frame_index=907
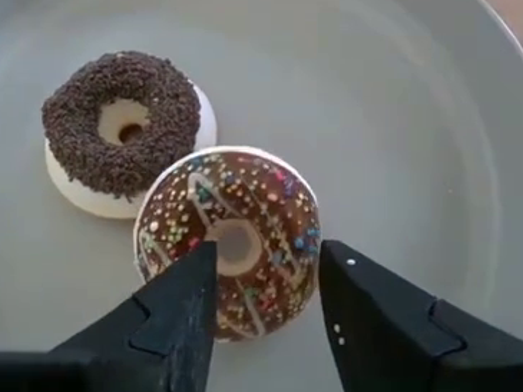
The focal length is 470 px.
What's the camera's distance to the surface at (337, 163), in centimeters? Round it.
about 14 cm
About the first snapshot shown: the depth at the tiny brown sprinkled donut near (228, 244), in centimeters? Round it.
about 11 cm
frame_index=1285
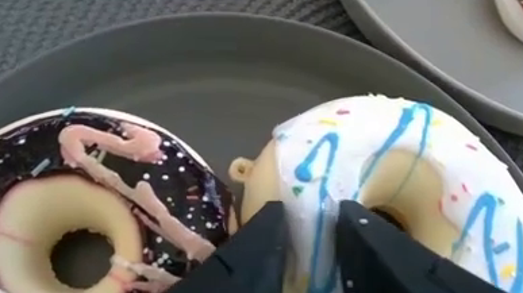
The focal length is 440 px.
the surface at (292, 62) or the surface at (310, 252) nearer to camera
the surface at (310, 252)
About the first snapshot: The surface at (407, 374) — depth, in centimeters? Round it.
about 7 cm
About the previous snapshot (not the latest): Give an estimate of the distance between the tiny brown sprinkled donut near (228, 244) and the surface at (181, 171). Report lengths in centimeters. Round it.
about 2 cm
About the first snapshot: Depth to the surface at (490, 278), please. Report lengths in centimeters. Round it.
about 13 cm
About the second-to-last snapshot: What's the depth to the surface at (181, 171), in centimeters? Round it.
about 12 cm
